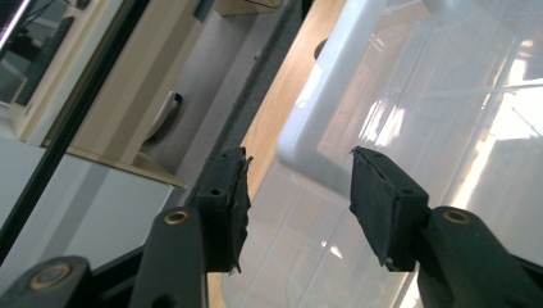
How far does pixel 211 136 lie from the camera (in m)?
1.550

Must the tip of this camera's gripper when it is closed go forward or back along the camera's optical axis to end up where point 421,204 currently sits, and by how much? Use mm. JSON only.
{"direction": "back", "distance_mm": 43}

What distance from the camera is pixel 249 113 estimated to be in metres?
1.441

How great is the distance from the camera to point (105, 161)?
1.235 metres

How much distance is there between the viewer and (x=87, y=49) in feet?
3.474

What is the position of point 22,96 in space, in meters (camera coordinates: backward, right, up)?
(-1.171, -1.061, 0.241)

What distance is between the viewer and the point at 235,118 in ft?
4.894

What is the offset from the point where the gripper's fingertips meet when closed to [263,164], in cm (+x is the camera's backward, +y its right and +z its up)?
(-34.2, -2.4, -1.1)

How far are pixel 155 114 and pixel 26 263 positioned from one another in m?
0.791

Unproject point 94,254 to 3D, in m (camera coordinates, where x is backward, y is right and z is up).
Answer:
(-1.285, -0.830, -0.470)

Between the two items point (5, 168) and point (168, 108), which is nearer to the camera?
point (5, 168)

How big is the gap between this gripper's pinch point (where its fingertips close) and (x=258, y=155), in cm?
35.8

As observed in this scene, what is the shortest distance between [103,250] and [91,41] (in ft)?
3.062

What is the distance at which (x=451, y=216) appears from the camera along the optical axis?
0.223 ft

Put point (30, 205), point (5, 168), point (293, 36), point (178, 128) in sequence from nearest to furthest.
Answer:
point (30, 205) → point (5, 168) → point (293, 36) → point (178, 128)

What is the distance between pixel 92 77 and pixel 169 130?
101.0 cm

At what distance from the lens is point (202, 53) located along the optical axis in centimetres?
193.7

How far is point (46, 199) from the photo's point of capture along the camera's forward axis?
3.601 ft

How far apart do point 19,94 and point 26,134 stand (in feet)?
1.087

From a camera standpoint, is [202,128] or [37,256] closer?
[37,256]

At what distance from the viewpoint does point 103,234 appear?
4.234 feet

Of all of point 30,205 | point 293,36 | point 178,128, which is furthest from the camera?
point 178,128

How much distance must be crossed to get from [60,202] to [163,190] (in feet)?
1.427

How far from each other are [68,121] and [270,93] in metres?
0.691

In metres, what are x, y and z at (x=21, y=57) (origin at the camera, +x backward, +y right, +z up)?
(-1.384, -1.258, 0.483)

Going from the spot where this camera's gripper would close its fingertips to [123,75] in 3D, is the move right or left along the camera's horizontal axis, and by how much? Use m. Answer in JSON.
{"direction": "left", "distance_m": 0.651}

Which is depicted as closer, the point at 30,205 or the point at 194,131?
the point at 30,205
